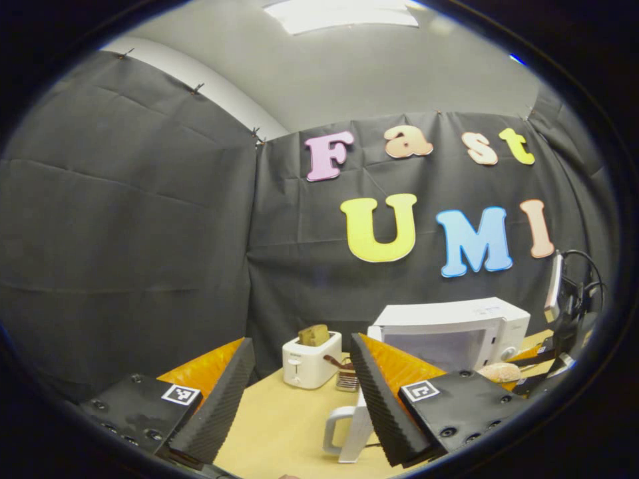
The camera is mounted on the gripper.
### What depth does the camera see pixel <363, 141> at?
About 1116 mm.

### Which is more close to camera, the white toaster at <310, 362> or pixel <388, 150>?
The white toaster at <310, 362>.

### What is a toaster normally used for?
A toaster is used to brown slices of bread with heat.

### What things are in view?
In view are a white toaster with bread, a white microwave, a table, black curtains, colorful letters and two gripper jaws.

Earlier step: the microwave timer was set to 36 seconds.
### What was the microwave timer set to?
36 seconds

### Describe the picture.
A fisheye view shows a two-jawed gripper facing a table with kitchen appliances, in front of black curtains with colorful letters on them.

### How far off is pixel <257, 222> from whoever took this picture?
About 1086 mm.

### Give me the range from the camera to the microwave at <472, 320>.
About 390 mm.

